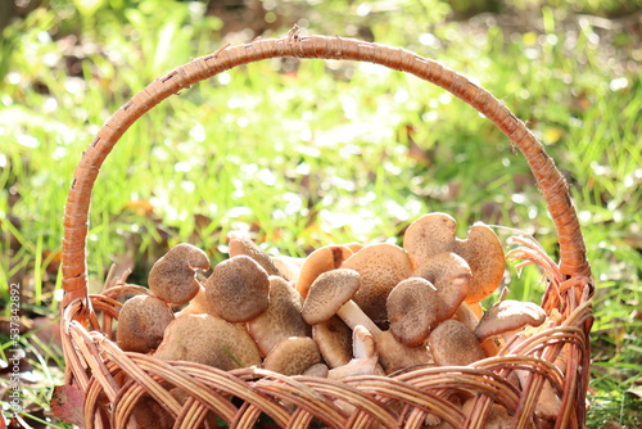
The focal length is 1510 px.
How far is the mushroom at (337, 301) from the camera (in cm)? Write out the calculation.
Edges: (305, 320), (372, 320)
Physical span ≈ 4.6 cm
Span in pixels = 372 − 305 = 67 px
Distance = focal length × physical span ÷ span in pixels = 1510 × 4.6 ÷ 67 = 103.7 cm
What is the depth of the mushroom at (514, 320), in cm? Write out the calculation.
Edges: (474, 329), (545, 312)
Physical span ≈ 4.9 cm
Span in pixels = √((545 − 474)² + (329 − 312)²) = 73 px
Distance = focal length × physical span ÷ span in pixels = 1510 × 4.9 ÷ 73 = 101.4 cm
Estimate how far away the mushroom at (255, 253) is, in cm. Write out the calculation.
Edges: (228, 247), (278, 271)
Physical span ≈ 4.1 cm
Span in pixels = √((278 − 228)² + (271 − 247)²) = 55 px
Distance = focal length × physical span ÷ span in pixels = 1510 × 4.1 ÷ 55 = 112.6 cm
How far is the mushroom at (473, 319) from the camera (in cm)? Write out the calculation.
Edges: (461, 304), (500, 349)
Physical span ≈ 4.2 cm
Span in pixels = √((500 − 461)² + (349 − 304)²) = 60 px
Distance = focal length × physical span ÷ span in pixels = 1510 × 4.2 ÷ 60 = 105.7 cm
